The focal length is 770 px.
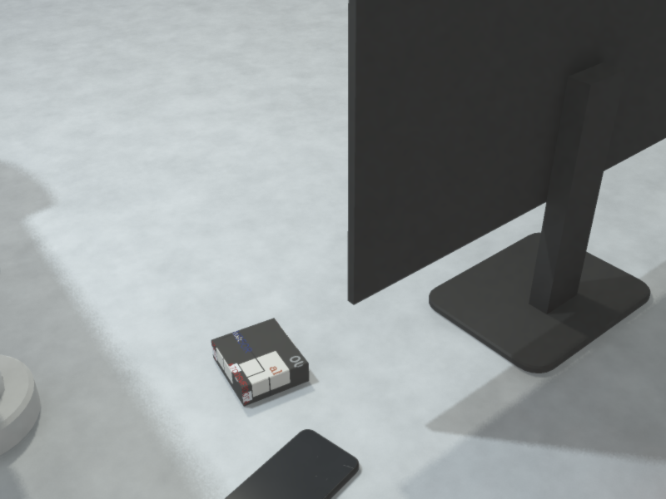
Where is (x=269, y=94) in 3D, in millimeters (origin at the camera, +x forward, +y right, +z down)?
(1379, -114, -277)

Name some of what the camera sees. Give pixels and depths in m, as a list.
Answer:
- monitor (496, 151): 0.699 m
- box (260, 361): 0.775 m

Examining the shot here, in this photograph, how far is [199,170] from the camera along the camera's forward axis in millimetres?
1154

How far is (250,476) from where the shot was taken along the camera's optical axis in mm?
680

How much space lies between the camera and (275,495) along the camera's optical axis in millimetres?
664

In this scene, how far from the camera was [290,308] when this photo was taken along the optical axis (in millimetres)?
885

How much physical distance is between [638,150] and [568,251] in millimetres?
164

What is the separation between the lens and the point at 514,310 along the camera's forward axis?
33.92 inches

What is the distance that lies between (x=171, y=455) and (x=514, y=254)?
1.567ft

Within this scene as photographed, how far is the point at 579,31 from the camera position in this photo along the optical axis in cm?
69.8

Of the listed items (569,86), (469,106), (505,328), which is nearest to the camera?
(469,106)

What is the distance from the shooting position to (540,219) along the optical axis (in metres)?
1.03

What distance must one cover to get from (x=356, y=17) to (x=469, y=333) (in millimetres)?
426

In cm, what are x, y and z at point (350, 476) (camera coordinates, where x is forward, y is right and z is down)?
(68.4, 1.6, 20.0)

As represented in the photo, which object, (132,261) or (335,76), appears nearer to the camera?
(132,261)

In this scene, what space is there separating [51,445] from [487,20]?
1.776ft

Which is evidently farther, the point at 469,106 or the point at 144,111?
the point at 144,111

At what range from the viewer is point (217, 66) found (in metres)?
1.49
